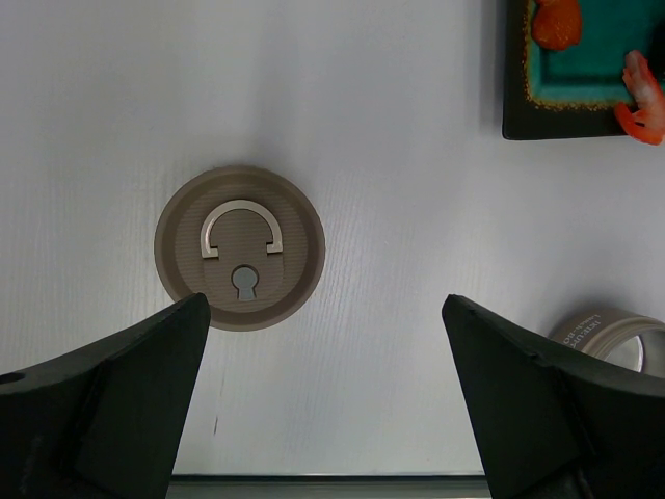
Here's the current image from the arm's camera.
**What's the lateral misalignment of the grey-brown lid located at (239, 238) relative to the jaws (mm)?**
Maybe 63 mm left.

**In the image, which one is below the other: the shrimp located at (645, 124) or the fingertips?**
The fingertips appear below the shrimp located at (645, 124) in the image.

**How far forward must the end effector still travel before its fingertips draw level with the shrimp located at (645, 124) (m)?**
Approximately 0.190 m.

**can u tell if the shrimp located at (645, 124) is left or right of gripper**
right

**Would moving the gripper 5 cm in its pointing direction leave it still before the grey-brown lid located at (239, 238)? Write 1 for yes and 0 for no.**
1

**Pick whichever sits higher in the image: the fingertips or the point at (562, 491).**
The fingertips are higher in the image.

